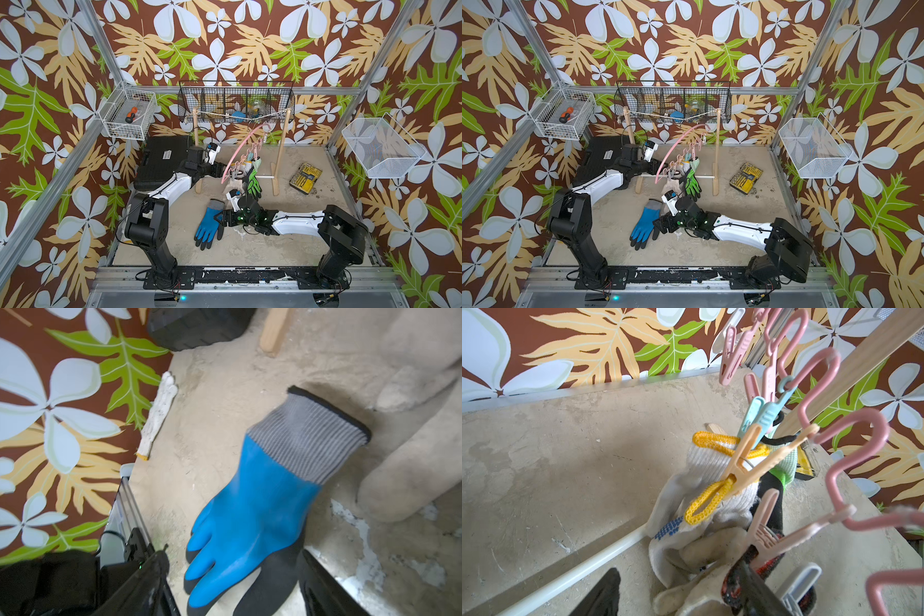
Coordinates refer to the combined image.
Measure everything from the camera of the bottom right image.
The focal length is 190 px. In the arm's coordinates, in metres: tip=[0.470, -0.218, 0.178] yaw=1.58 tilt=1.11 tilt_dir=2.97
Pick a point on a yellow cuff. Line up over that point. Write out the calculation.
Yellow cuff: pixel (708, 439)
Going straight down, the gripper lands at: (635, 595)
Gap right in the picture ≈ 0.024 m
Gap up in the picture ≈ 0.099 m
Picture right, in the arm's axes = (cos(yaw), sin(yaw)) = (cos(1.58), sin(1.58)) = (-0.009, 1.000)
Picture up, in the arm's axes = (-sin(yaw), cos(yaw)) = (-1.000, -0.009)
Move = gap right * picture right + gap up * picture up = 0.024 * (-0.009, 1.000) + 0.099 * (-1.000, -0.009) = (-0.099, 0.023) m
Goal = tip + move = (0.470, -0.218) + (-0.099, 0.023) = (0.371, -0.195) m
Distance to move = sqrt((-0.099)^2 + 0.023^2) = 0.102 m
Lined up already (within 0.02 m)? 0.102 >= 0.02, so no
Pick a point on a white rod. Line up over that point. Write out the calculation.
White rod: pixel (547, 587)
Going straight down, the gripper lands at: (635, 595)
Gap right in the picture ≈ -0.091 m
Gap up in the picture ≈ 0.005 m
Picture right, in the arm's axes = (cos(yaw), sin(yaw)) = (cos(1.58), sin(1.58)) = (-0.009, 1.000)
Picture up, in the arm's axes = (-sin(yaw), cos(yaw)) = (-1.000, -0.009)
Move = gap right * picture right + gap up * picture up = -0.091 * (-0.009, 1.000) + 0.005 * (-1.000, -0.009) = (-0.004, -0.091) m
Goal = tip + move = (0.470, -0.218) + (-0.004, -0.091) = (0.466, -0.309) m
Distance to move = sqrt((-0.004)^2 + (-0.091)^2) = 0.091 m
Lined up already (within 0.02 m)? 0.091 >= 0.02, so no
